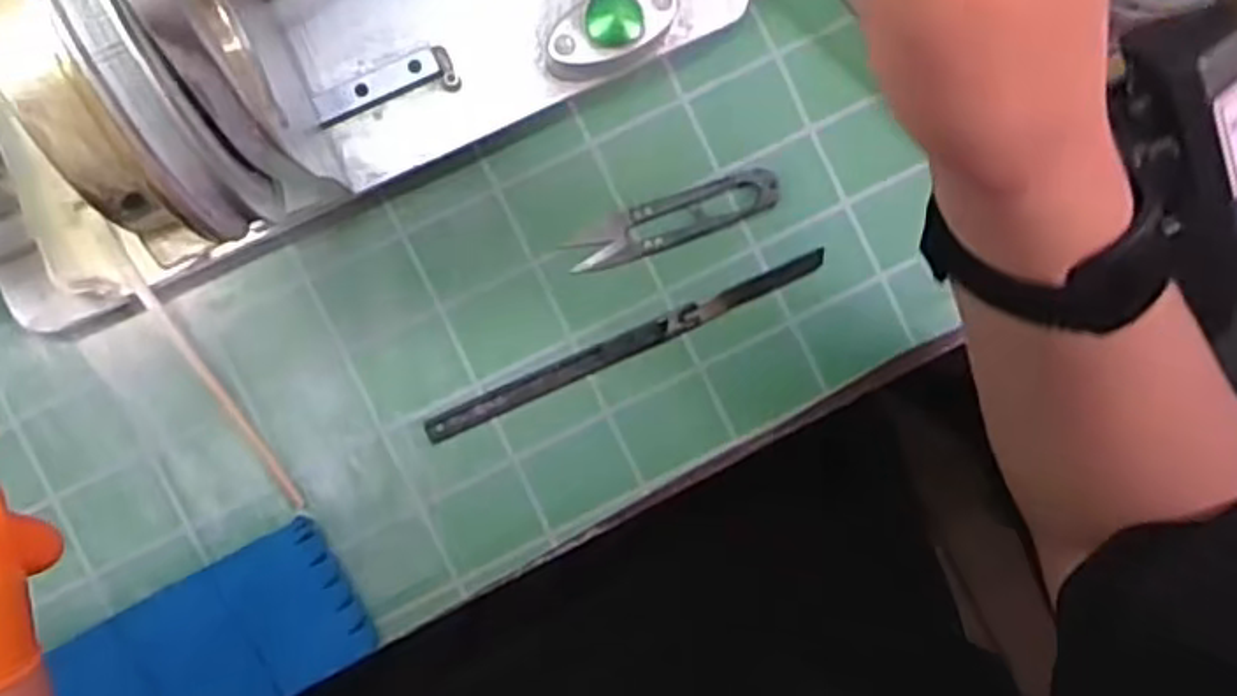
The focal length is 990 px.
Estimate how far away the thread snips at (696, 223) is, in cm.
45.6
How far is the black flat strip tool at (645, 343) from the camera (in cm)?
45.8
